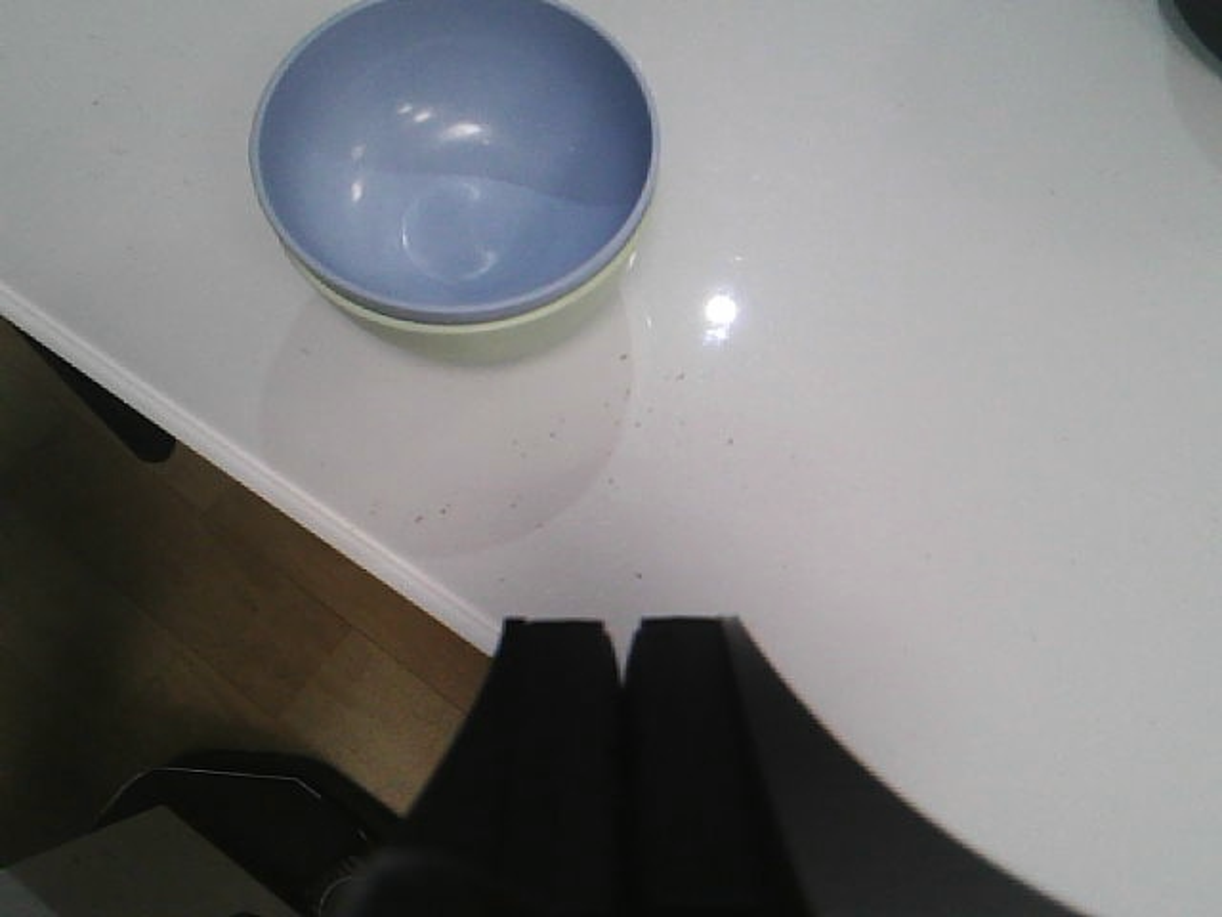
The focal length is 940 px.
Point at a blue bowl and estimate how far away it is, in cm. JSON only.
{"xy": [455, 151], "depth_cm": 37.2}
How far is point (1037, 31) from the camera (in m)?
0.44
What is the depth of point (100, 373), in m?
0.36
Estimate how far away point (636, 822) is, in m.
0.08
